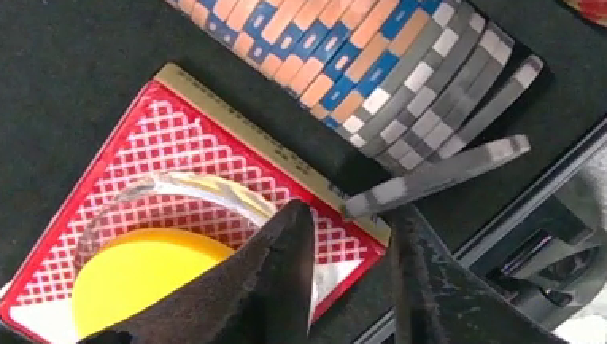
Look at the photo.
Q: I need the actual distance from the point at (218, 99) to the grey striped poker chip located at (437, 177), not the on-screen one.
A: Estimated: 53 mm.
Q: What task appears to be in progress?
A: Handling poker chips with a gripper
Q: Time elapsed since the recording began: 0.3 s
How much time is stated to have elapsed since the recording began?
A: 0.3 seconds
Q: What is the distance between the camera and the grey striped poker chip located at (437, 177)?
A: The grey striped poker chip located at (437, 177) sits about 133 mm away.
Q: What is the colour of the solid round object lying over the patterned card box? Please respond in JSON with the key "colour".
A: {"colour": "yellow"}
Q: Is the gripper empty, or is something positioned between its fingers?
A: A grey chip is between them
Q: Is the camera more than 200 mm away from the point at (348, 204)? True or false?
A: false
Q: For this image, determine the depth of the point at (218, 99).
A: I'd estimate 156 mm.
